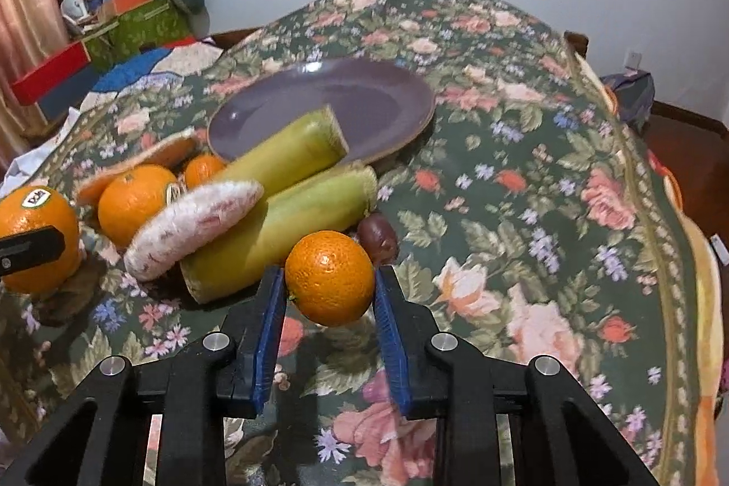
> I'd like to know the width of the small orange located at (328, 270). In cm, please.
Around 2.8 centimetres
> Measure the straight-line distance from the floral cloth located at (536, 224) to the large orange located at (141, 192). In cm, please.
Around 24.4 centimetres
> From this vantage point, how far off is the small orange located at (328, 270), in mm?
Around 107 millimetres
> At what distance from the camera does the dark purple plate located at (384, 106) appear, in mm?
Around 293 millimetres
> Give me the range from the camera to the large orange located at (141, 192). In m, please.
Around 0.193 metres
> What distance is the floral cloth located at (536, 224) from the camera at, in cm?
Around 18.4 centimetres
